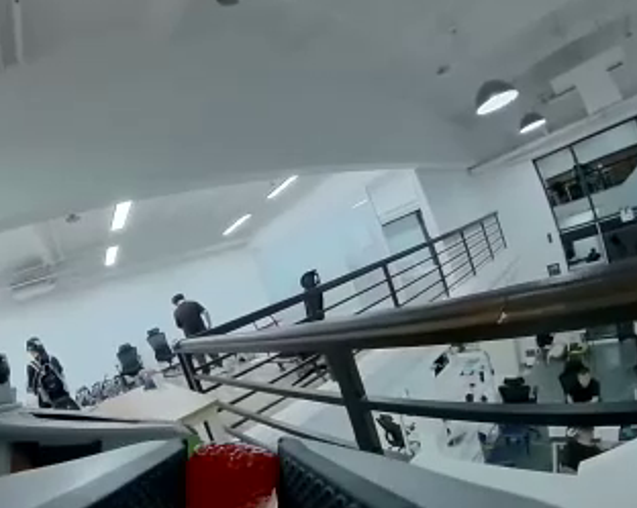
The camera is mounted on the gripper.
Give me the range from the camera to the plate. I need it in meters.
Not visible.
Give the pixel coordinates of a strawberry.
(x=229, y=484)
